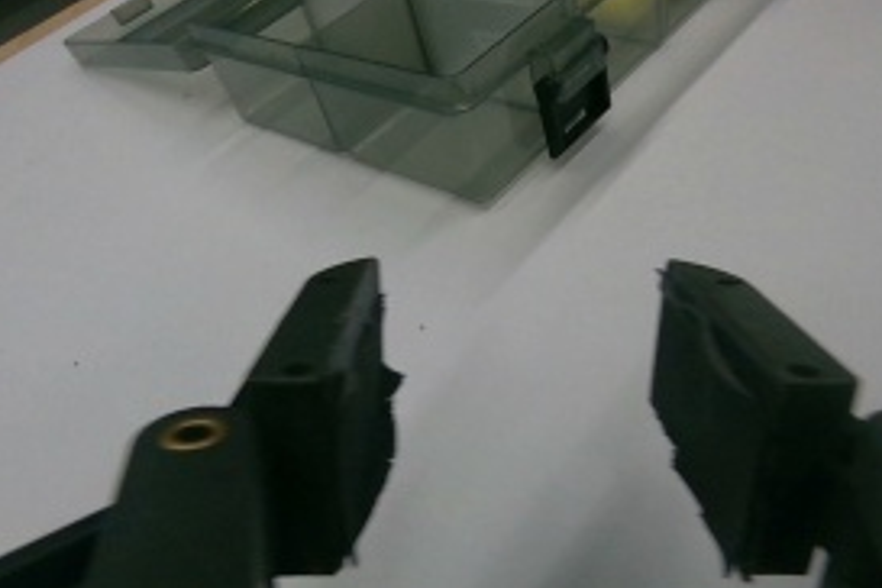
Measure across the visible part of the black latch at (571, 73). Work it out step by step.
True size ≈ 3.1 cm
Edges: (565, 32), (580, 134)
Size in pixels = √((580 − 565)² + (134 − 32)²) = 103 px
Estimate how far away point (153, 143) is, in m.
0.28
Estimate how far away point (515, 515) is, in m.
0.14
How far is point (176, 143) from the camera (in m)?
0.27
